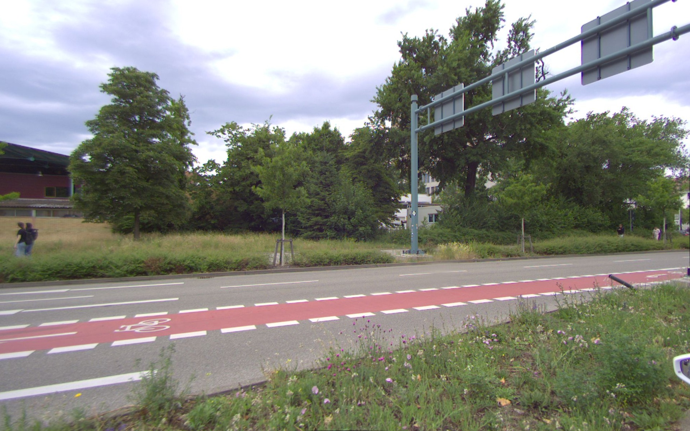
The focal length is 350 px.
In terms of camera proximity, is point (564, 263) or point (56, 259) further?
point (564, 263)

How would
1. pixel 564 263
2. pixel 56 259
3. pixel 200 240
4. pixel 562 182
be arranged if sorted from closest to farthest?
pixel 56 259, pixel 564 263, pixel 200 240, pixel 562 182

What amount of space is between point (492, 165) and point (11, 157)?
6050 cm

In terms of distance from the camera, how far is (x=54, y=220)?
1120 inches

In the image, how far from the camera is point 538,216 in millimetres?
29592

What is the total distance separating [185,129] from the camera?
28879 mm

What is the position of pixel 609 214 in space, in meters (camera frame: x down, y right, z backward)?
(-0.29, 25.90, -34.99)

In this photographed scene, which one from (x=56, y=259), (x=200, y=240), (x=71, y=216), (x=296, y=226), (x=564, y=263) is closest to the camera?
(x=56, y=259)

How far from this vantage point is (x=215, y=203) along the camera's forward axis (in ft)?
95.1

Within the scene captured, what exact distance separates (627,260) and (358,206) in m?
15.6

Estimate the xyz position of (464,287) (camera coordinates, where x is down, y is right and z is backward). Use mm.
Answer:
(1668, 2911, -8788)

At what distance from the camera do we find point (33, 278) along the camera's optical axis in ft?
35.8

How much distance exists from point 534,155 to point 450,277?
25.1 m

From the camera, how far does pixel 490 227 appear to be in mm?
27212

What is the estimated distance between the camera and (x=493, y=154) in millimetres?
25709

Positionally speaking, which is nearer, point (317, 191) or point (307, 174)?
point (317, 191)

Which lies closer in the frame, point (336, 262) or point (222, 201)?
point (336, 262)

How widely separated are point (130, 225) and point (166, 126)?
955 cm

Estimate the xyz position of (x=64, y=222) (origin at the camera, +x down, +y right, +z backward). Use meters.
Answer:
(0.30, -22.99, -28.74)

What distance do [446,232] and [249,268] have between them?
1583 cm

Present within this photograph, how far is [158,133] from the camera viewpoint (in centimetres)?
2218

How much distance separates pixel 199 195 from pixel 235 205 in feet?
16.8

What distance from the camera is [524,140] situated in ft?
94.5
